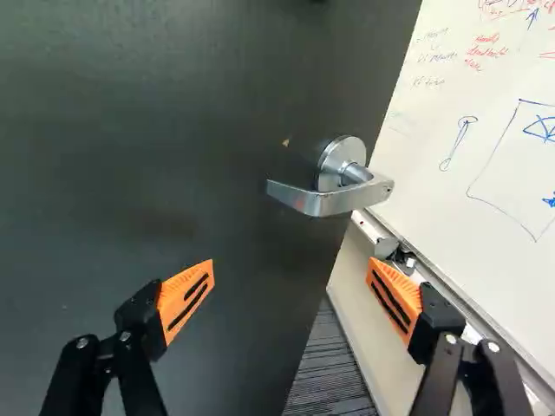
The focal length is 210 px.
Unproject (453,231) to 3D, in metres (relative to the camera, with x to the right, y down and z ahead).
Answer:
(0.458, 0.037, 0.554)

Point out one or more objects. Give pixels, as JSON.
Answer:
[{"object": "round rose", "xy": [334, 193]}]

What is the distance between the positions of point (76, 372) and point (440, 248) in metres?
0.738

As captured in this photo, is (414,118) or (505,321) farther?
(414,118)

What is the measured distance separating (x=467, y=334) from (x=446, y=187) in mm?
374

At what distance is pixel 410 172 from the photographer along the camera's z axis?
27.42 inches

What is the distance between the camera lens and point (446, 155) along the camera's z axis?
58.0 centimetres

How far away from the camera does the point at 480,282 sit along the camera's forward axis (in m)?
0.485

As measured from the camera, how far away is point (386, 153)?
80.7 centimetres

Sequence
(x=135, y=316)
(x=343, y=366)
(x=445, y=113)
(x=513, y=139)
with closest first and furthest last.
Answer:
(x=135, y=316) < (x=513, y=139) < (x=445, y=113) < (x=343, y=366)

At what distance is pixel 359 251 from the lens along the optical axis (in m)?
1.116

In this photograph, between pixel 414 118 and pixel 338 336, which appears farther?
pixel 338 336

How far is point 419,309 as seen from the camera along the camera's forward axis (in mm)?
118

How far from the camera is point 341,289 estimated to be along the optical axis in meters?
1.234

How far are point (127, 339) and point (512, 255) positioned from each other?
65.3 cm

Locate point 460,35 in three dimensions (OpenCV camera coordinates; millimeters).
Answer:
(484, -505, 539)

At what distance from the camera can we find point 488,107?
476mm

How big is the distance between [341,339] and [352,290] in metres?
0.264
